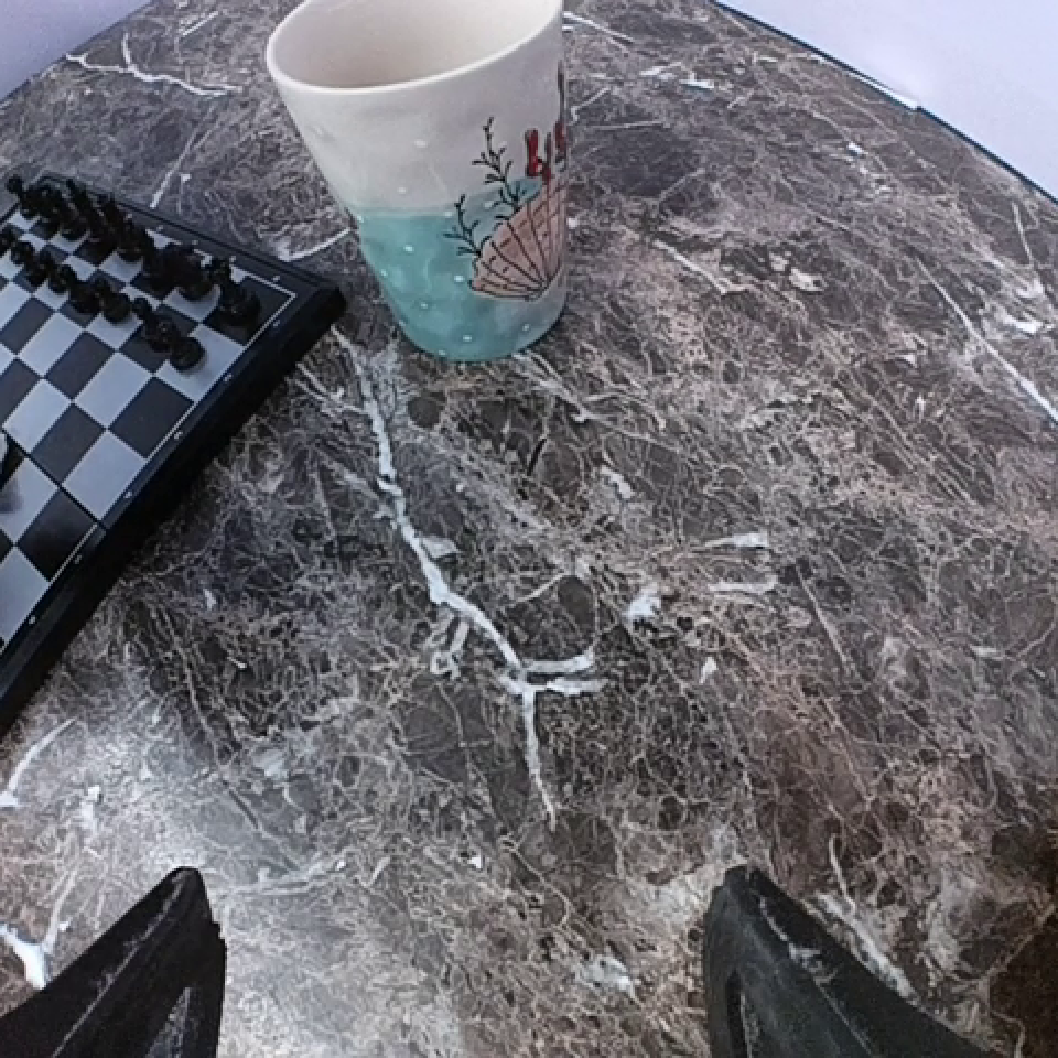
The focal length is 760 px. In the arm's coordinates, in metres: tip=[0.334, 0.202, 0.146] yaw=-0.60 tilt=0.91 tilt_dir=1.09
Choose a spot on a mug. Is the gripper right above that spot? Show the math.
Mug: pixel (424, 104)
Spot straight below the gripper: (531, 889)
Gap right in the image ≈ -0.009 m
Gap up in the image ≈ 0.185 m
Image right, in the arm's axes = (cos(yaw), sin(yaw)) = (cos(-0.60), sin(-0.60)) = (0.825, -0.565)
Image up, in the arm's axes = (-sin(yaw), cos(yaw)) = (0.565, 0.825)
Move = gap right × image right + gap up × image up = -0.009 × (0.825, -0.565) + 0.185 × (0.565, 0.825) = (0.097, 0.158) m
New position = tip + move = (0.334, 0.202) + (0.097, 0.158) = (0.431, 0.360) m
Length of the move = √(0.097² + 0.158²) = 0.185 m
Lined up (within 0.02 m)? 0.185 ≥ 0.02, so no
